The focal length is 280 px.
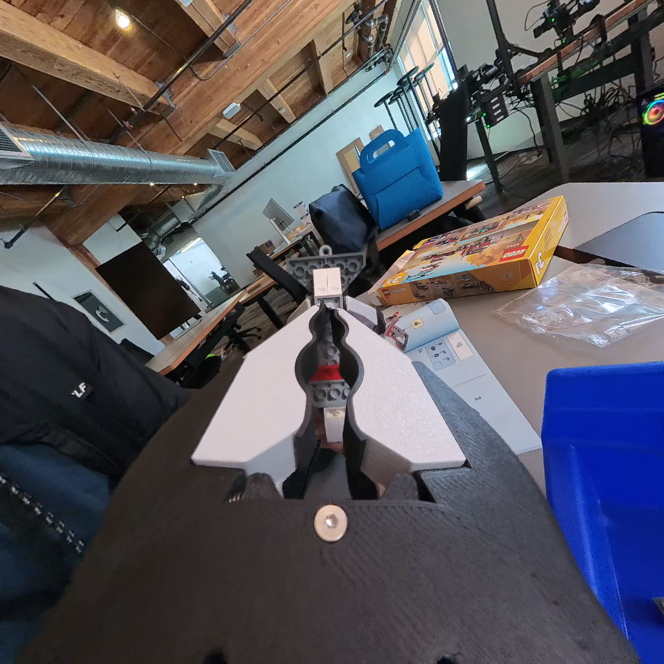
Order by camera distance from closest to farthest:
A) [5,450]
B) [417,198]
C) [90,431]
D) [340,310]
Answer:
[340,310] → [5,450] → [90,431] → [417,198]

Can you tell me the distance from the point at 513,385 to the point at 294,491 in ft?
0.835

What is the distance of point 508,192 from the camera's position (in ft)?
10.051

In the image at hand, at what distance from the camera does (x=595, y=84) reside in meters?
2.203

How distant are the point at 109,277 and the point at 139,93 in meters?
2.735

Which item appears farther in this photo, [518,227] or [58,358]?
[518,227]

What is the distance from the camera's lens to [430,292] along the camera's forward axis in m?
0.485

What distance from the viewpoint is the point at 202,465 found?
63 millimetres

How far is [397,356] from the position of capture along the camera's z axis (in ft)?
0.322

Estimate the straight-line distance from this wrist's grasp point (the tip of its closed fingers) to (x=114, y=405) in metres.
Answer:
0.341

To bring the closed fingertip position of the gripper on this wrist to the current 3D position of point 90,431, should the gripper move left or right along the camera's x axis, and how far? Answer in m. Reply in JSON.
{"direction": "left", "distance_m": 0.268}

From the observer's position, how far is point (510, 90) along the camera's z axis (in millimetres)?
2028

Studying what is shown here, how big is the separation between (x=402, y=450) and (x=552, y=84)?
115.25 inches

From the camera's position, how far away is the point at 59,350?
1.028ft

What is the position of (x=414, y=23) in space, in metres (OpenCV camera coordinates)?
(1.470, -5.471, 4.944)

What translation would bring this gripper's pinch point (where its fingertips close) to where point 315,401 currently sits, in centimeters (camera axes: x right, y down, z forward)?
(-0.7, 4.9, -1.5)

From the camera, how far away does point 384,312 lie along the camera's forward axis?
0.563m

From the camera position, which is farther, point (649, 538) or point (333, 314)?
point (649, 538)

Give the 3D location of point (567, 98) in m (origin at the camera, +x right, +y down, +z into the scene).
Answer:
(2.101, -2.086, 2.487)

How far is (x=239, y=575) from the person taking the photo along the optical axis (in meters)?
0.044

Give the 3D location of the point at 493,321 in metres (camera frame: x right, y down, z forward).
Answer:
(0.211, -0.014, 0.364)

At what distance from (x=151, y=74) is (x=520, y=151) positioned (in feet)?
15.177

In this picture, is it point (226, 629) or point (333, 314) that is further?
point (333, 314)

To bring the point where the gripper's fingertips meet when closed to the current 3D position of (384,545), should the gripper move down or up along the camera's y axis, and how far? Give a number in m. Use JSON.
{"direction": "down", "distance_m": 0.051}

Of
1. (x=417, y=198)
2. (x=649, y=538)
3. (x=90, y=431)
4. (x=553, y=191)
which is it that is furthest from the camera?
(x=417, y=198)

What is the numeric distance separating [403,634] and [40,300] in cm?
47.3

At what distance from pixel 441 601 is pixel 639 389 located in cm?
15.8
